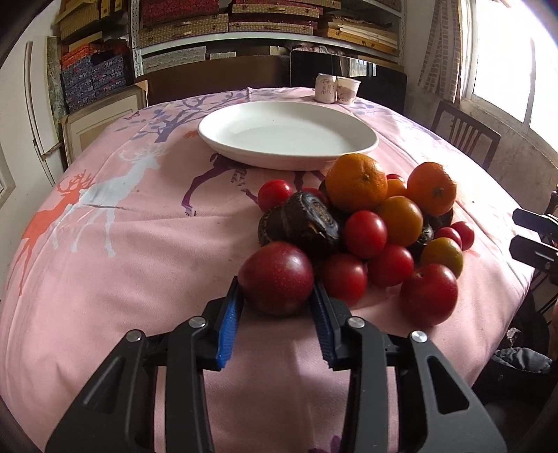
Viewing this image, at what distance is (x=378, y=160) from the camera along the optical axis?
27.9 centimetres

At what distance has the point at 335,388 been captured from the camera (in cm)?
8.0

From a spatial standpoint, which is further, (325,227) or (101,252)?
(101,252)

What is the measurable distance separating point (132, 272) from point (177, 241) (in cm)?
4.6

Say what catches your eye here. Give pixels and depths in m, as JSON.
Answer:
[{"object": "empty white oval plate", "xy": [288, 133], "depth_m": 0.314}]

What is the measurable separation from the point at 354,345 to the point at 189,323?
63 millimetres

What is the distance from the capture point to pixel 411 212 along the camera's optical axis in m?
0.124

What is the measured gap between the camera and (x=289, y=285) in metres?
0.096

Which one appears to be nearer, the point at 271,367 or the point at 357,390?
the point at 357,390

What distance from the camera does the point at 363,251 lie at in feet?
0.380

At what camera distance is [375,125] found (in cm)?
40.7

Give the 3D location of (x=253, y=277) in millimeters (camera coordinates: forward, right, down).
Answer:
(101, -11, 23)

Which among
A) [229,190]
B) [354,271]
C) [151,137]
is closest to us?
[354,271]

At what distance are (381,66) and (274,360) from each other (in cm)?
173.8

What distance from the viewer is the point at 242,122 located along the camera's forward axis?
1.085 ft

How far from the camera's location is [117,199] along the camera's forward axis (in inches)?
7.81

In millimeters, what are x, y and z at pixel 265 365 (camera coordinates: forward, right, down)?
(93, -5, 69)

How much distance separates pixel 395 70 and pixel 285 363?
6.298 feet
